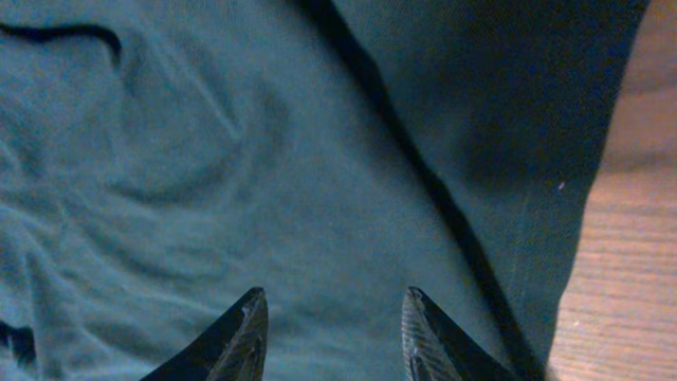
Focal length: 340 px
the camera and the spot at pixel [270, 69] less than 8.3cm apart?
no

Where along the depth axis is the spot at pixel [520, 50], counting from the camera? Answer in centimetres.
10.9cm

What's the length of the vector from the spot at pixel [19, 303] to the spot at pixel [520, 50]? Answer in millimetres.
406mm

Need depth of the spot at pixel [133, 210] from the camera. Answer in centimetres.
20.4cm

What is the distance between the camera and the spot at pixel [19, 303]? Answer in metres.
0.294m

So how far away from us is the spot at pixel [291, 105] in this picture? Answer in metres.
0.144m

